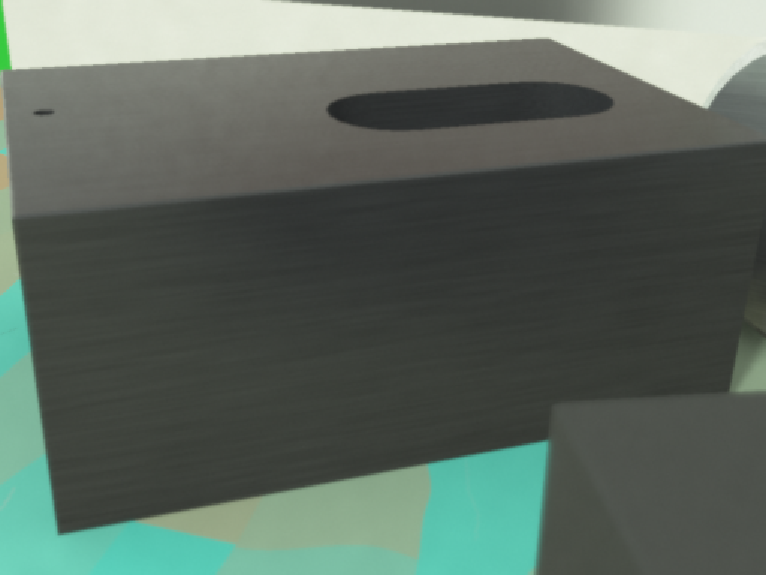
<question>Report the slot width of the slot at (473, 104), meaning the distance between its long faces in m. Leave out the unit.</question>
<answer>0.03</answer>
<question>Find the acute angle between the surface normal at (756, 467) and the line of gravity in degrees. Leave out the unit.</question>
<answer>0</answer>
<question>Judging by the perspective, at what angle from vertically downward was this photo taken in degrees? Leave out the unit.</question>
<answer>64</answer>
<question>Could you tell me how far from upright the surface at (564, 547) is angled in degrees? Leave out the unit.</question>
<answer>0</answer>
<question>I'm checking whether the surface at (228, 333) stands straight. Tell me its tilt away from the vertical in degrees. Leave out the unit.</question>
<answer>0</answer>
